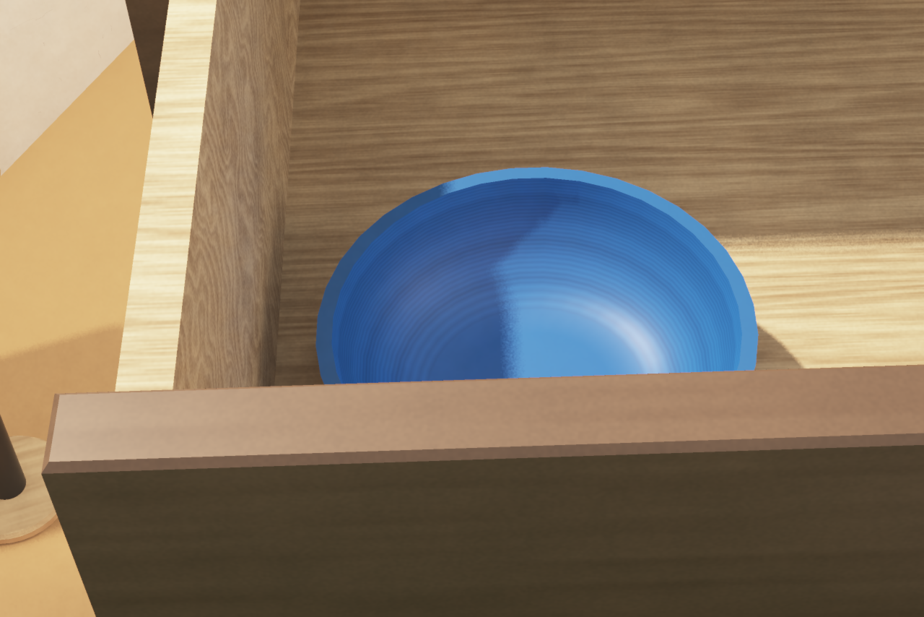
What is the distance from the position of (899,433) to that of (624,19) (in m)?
0.233

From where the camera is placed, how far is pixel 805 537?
22.3 centimetres

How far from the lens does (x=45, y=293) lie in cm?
109.4

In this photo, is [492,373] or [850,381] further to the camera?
[492,373]

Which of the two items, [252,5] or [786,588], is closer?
[786,588]

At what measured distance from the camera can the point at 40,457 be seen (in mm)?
1004

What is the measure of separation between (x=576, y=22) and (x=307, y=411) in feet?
0.759

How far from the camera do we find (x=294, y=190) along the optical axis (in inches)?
15.43

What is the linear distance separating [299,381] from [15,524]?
0.662 metres

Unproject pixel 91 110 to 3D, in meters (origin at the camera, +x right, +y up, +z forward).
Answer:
(-0.253, 0.135, 1.199)

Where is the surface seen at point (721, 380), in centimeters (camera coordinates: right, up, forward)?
(3.2, -0.9, 21.4)

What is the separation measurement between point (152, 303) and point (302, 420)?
50mm

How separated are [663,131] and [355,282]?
0.093 m

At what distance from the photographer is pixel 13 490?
982 mm

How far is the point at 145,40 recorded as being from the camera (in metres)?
0.386

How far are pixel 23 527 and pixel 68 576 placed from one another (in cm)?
4.0

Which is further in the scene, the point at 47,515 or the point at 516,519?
the point at 47,515

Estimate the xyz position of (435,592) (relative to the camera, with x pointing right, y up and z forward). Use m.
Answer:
(-0.003, -0.037, 0.232)

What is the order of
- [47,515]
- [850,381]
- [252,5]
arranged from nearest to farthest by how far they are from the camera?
[850,381] < [252,5] < [47,515]

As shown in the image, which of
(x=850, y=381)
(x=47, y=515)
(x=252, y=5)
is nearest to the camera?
(x=850, y=381)

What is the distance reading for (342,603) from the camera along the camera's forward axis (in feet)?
0.768

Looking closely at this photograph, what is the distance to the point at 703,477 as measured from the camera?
0.698 ft

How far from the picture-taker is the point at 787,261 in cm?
37.3
